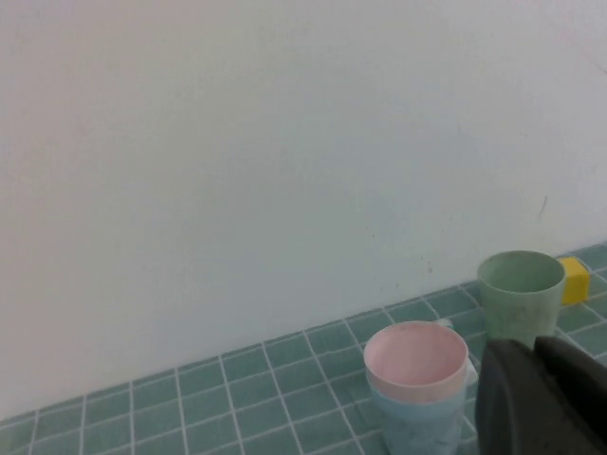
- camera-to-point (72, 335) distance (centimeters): 60
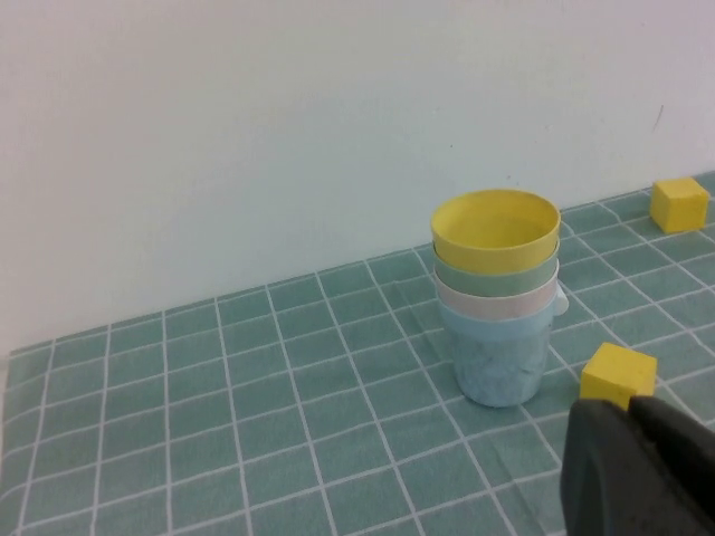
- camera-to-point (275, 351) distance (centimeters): 56
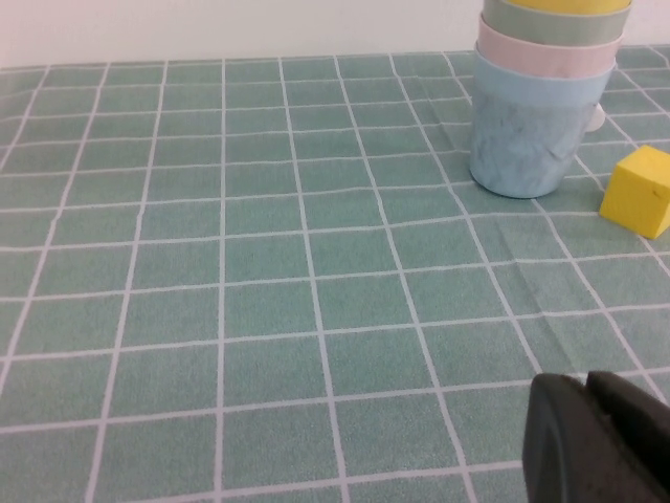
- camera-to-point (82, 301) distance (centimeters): 33
